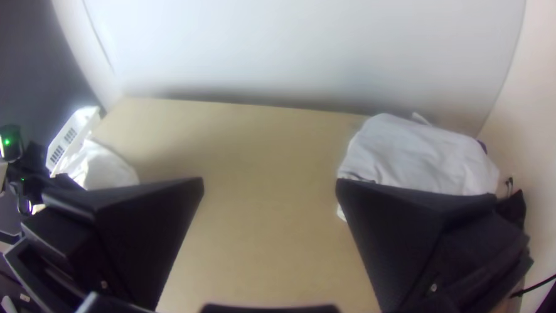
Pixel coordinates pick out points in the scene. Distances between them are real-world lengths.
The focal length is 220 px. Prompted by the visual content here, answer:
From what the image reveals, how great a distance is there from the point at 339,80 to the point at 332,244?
0.503 metres

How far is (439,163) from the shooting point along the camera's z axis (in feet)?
0.883

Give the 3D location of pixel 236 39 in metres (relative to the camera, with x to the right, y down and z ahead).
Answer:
(-0.131, -0.371, 0.606)

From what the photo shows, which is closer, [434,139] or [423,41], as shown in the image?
[434,139]

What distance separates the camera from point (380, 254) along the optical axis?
0.232ft

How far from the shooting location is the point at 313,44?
55.7 cm

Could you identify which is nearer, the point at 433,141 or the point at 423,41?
the point at 433,141

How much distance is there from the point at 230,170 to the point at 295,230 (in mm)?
184

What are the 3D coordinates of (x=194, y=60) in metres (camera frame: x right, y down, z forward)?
(-0.323, -0.360, 0.723)

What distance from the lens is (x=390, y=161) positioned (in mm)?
301

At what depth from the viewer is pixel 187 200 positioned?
9.2 cm

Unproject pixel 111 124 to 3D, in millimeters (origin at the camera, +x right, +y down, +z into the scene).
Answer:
(-613, -97, 614)

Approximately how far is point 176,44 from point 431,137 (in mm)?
851

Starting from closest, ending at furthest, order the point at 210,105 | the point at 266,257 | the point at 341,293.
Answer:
the point at 341,293
the point at 266,257
the point at 210,105

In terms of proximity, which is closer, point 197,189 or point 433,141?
point 197,189

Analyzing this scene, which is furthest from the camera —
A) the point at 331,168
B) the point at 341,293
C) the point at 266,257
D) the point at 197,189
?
the point at 331,168

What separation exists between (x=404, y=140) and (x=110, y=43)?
4.246 ft

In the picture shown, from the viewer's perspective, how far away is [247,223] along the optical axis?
36.8cm

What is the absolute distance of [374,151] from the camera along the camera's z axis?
32.5 centimetres

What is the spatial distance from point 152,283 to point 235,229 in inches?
12.42

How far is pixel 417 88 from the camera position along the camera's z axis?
0.562 meters

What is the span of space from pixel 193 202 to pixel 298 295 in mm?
278

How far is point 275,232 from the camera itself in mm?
354
